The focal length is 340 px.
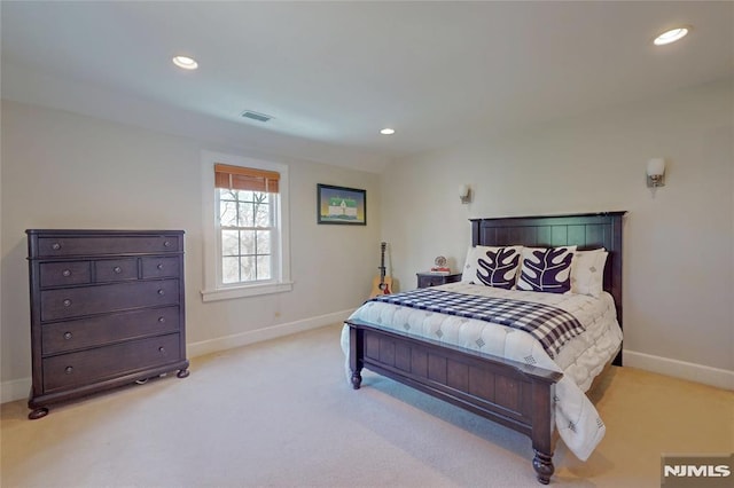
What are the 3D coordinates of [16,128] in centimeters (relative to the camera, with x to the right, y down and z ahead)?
(-272, -90, 261)

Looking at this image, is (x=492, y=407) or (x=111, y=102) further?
(x=111, y=102)

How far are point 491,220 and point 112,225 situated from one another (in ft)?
13.0

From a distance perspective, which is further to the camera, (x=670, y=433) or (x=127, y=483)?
(x=670, y=433)

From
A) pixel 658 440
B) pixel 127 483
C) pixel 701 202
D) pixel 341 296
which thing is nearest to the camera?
pixel 127 483

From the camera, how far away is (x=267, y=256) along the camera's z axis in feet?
14.0

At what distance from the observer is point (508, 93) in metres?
2.91

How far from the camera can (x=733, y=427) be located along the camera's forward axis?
7.07 feet

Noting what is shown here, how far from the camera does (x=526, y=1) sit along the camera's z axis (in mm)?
1771

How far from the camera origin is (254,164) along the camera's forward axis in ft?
13.1

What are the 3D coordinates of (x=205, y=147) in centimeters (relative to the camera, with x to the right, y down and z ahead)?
(-174, -105, 363)

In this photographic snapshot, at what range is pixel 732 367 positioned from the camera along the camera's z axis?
2.73m

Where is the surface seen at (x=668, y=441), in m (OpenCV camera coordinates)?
(1.80, 1.18, 2.01)

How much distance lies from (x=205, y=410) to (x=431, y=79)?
3.03 meters

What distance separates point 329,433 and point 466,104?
117 inches

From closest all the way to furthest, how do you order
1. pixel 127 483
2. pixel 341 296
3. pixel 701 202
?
pixel 127 483
pixel 701 202
pixel 341 296

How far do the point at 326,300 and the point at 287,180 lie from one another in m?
1.77

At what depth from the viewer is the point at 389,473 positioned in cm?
179

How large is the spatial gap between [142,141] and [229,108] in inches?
35.9

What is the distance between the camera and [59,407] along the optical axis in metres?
2.49

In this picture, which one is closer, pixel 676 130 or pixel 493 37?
pixel 493 37

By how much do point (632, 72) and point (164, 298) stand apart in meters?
4.23

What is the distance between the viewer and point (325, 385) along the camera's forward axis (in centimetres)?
285
